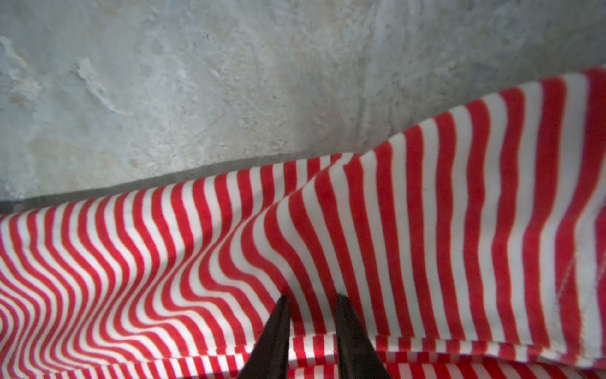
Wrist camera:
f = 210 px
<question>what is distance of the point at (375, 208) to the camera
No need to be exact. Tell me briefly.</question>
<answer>0.08 m or so.</answer>
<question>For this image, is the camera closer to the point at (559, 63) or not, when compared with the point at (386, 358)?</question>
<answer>Yes</answer>
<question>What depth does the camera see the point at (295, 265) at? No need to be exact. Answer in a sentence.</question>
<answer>That's 0.09 m.</answer>
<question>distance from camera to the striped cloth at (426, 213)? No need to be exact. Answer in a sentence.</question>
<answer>The camera is 0.08 m from the striped cloth at (426, 213).</answer>
